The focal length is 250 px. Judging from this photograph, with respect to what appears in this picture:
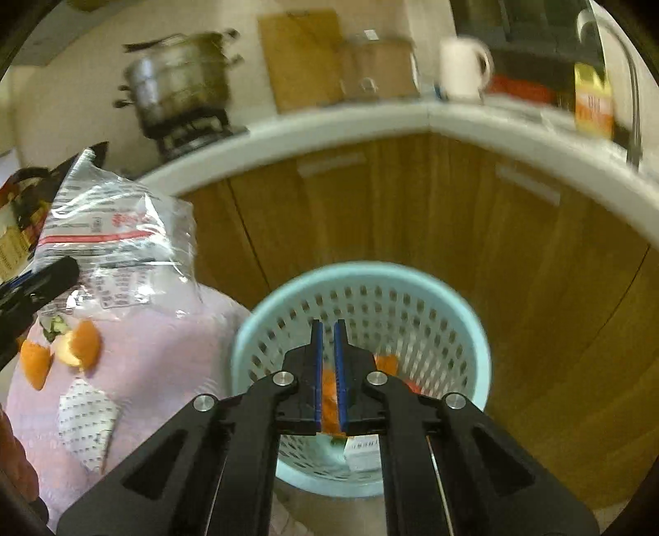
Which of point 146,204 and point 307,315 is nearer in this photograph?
point 146,204

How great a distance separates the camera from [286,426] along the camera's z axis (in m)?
0.064

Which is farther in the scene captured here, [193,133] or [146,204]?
[193,133]

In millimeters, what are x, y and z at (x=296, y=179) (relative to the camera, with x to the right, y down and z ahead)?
(-62, -168, 459)

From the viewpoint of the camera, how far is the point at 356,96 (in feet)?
2.076

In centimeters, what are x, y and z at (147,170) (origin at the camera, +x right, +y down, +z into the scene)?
(-40.3, -21.9, 42.6)

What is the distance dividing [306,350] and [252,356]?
203 millimetres

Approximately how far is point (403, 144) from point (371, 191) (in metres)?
0.132

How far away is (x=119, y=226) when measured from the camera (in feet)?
0.372

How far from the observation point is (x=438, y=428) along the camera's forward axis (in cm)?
6.2

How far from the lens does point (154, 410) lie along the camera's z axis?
14.8 centimetres

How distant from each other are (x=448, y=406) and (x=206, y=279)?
0.529 metres

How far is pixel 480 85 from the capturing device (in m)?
0.538

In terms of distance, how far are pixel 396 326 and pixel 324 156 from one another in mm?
330

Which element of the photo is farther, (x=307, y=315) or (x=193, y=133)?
(x=193, y=133)

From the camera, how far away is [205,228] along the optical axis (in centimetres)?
44.1

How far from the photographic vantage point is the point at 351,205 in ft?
1.769

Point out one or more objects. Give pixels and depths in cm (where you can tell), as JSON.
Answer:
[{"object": "pale blue perforated basket", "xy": [466, 326], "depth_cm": 23.2}, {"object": "wooden cabinets", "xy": [412, 206], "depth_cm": 60.2}, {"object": "white dotted wrapper", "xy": [87, 421]}, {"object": "small white box", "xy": [363, 452], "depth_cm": 24.3}]
